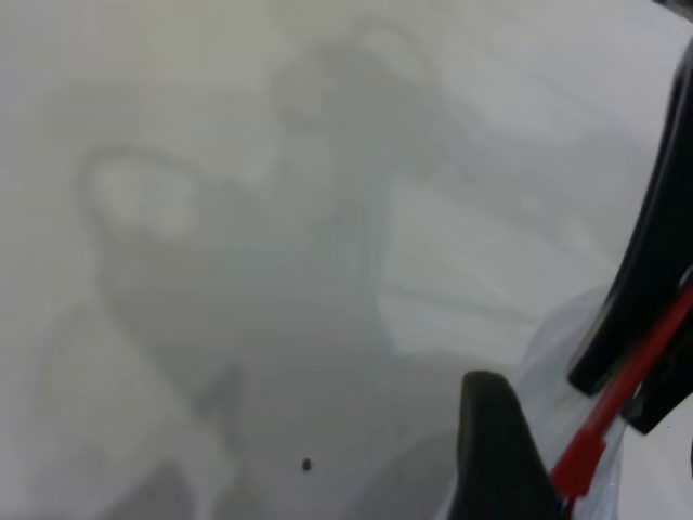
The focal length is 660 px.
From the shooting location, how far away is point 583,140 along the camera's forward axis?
18.11 inches

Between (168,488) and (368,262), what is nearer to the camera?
(168,488)

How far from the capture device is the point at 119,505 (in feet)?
0.727

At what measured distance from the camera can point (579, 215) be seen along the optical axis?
0.424 meters

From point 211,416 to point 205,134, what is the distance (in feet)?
0.413

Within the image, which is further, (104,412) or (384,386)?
(384,386)

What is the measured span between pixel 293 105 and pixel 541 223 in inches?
6.62

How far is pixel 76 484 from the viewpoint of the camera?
8.59 inches

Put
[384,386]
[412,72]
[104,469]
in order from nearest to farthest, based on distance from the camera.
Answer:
[104,469] < [384,386] < [412,72]

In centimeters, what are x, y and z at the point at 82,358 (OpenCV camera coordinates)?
(-9.5, 3.2, 23.4)

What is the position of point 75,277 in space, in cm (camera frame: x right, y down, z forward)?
(-10.1, 0.4, 24.3)

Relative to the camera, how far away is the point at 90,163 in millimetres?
264

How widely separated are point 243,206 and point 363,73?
0.123m

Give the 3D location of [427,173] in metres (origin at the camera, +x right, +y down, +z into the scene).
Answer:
(0.040, -0.052, 0.366)

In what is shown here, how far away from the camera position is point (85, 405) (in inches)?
8.98

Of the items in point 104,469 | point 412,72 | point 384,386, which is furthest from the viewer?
point 412,72

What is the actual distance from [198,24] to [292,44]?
2.00 inches

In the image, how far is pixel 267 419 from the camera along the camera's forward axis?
0.855ft

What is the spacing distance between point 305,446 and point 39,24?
204mm

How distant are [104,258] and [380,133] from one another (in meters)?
0.167

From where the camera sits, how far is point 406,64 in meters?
0.392

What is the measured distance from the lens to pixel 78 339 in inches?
9.27

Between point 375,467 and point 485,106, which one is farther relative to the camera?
point 485,106
